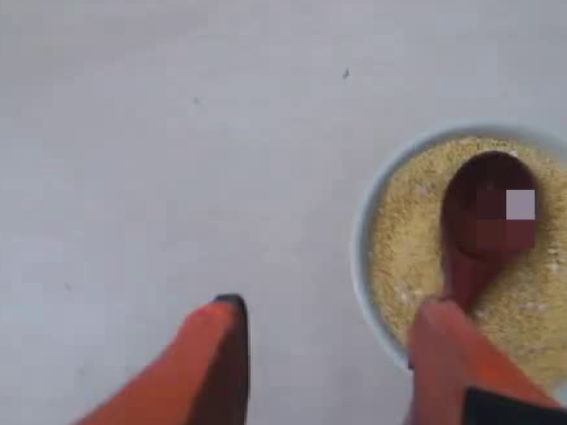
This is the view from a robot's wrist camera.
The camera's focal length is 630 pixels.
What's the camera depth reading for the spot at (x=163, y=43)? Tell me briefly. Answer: The camera sees the spot at (x=163, y=43) at a depth of 367 millimetres.
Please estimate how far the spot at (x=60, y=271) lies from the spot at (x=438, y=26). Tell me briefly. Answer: Straight-line distance, the spot at (x=60, y=271) to the spot at (x=438, y=26): 243 millimetres.
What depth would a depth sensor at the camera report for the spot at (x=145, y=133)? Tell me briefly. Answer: The spot at (x=145, y=133) is at a depth of 350 millimetres.
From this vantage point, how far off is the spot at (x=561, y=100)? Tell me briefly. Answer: The range from the camera to the spot at (x=561, y=100) is 337 millimetres.
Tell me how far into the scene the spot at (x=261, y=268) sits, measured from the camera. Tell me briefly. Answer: The spot at (x=261, y=268) sits 322 millimetres from the camera.
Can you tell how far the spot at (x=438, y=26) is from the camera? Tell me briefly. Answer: The range from the camera to the spot at (x=438, y=26) is 356 millimetres.
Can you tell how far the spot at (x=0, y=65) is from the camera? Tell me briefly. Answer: From the viewpoint of this photo, the spot at (x=0, y=65) is 371 millimetres away.
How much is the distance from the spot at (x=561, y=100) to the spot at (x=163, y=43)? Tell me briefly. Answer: distance from the spot at (x=561, y=100) to the spot at (x=163, y=43) is roughly 226 millimetres
